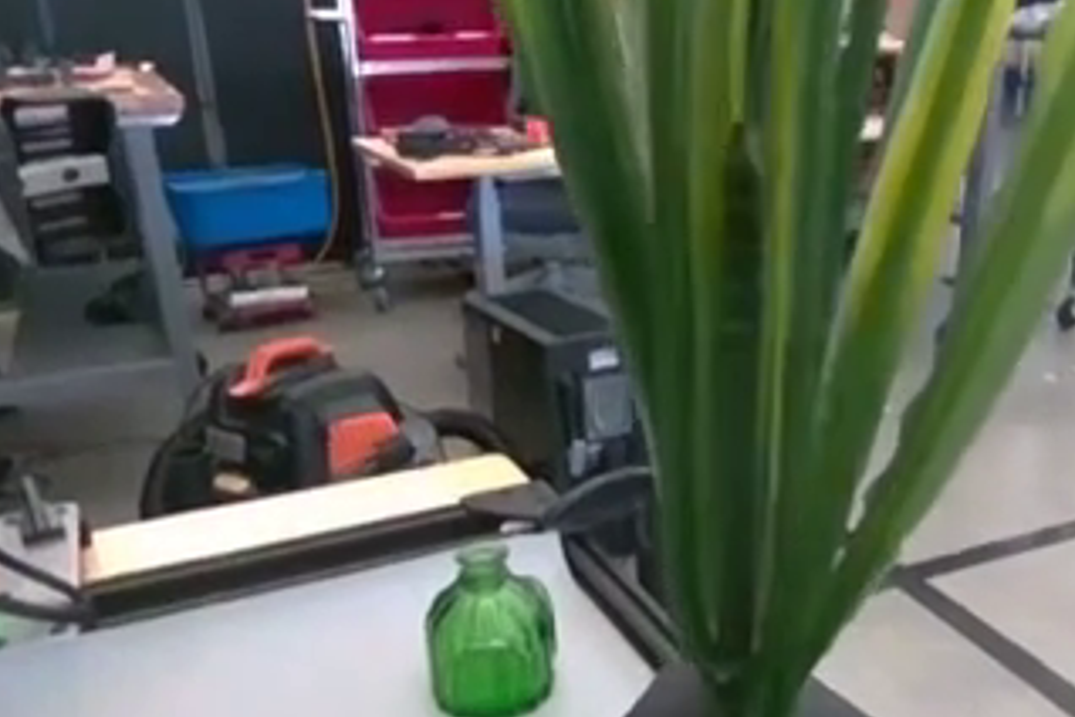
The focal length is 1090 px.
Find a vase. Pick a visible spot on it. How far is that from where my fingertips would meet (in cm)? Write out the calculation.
Where the fingertips would meet: at (745, 704), depth ≈ 10.9 cm
Vase: at (488, 620), depth ≈ 54.3 cm
Forward = object depth - fingertip depth = 54.3 - 10.9 = 43.4 cm
Right of the fingertips ≈ -8.5 cm
Down from the fingertips ≈ 3.2 cm
Distance = sqrt(forward^2 + right^2 + down^2) = sqrt(43.4^2 + (-8.5)^2 + 3.2^2) = 44.3 cm
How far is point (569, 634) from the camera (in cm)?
62.4
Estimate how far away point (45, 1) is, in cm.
372.4
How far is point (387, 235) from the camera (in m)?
4.127
